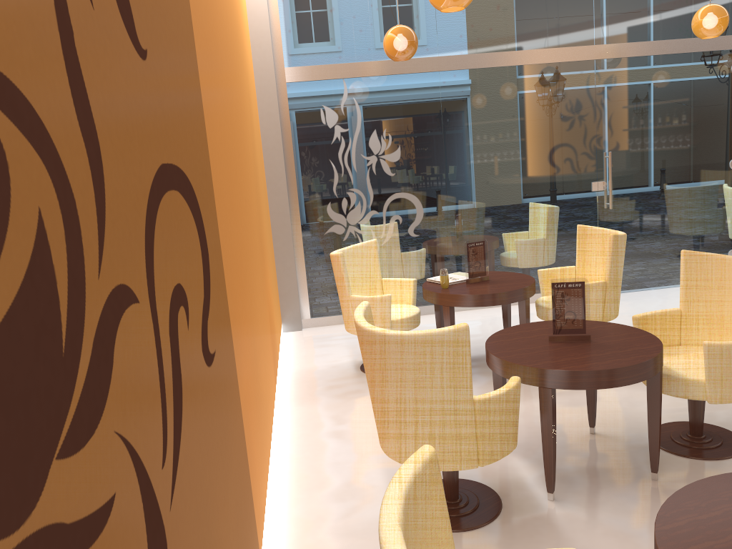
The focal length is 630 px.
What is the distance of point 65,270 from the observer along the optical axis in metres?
0.83

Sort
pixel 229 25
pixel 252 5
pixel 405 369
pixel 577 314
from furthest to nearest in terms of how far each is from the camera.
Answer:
1. pixel 252 5
2. pixel 229 25
3. pixel 577 314
4. pixel 405 369

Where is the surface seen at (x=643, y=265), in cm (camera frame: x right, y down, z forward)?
(305, -10, 698)

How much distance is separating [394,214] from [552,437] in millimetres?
3902

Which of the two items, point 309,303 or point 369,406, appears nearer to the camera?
point 369,406

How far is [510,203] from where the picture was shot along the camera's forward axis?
670cm

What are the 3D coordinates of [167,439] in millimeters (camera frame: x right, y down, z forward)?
(-400, 332, 1278)

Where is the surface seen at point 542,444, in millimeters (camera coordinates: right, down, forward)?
(844, 813, 3023)

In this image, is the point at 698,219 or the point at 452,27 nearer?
the point at 452,27

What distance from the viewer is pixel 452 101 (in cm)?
645

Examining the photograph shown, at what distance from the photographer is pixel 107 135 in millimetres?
1081

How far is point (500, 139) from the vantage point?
259 inches

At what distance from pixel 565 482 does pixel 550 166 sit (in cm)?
420

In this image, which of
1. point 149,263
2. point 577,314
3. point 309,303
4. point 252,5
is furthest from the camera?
point 309,303

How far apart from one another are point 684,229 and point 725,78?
1630 millimetres

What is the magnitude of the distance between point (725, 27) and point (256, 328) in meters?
4.94

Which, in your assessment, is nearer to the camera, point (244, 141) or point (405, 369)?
point (405, 369)

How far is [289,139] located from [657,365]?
14.3ft

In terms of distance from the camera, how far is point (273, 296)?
553 cm

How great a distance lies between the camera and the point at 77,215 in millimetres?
896

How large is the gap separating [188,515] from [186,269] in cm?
61

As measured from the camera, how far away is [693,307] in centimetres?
371

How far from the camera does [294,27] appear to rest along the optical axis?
617 centimetres
